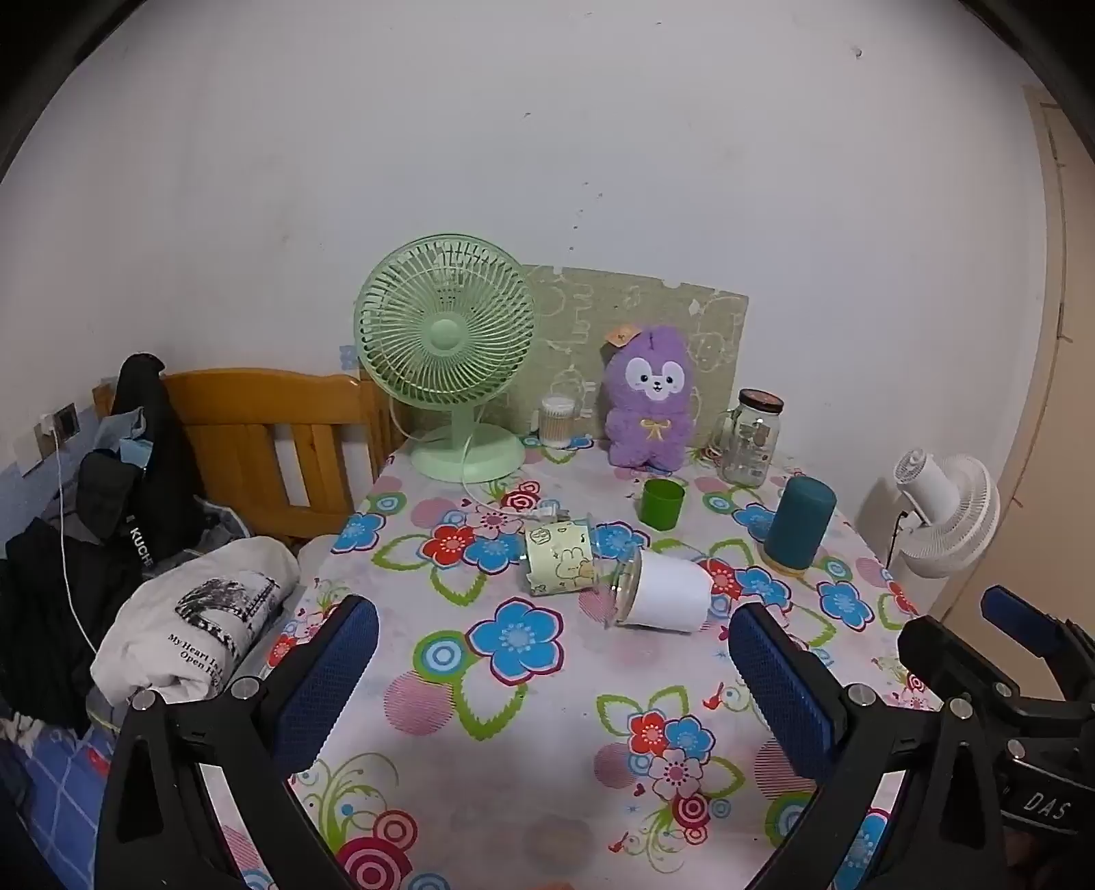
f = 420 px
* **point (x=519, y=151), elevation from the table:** 19 inches.
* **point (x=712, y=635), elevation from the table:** 0 inches.
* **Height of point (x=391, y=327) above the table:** 9 inches.
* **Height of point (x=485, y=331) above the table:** 8 inches.
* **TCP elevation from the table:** 8 inches.
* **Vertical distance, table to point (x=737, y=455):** 2 inches.
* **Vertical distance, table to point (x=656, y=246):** 13 inches.
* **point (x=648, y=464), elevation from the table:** 0 inches.
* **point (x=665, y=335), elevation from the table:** 8 inches.
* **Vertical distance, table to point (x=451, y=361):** 7 inches.
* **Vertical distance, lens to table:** 12 inches.
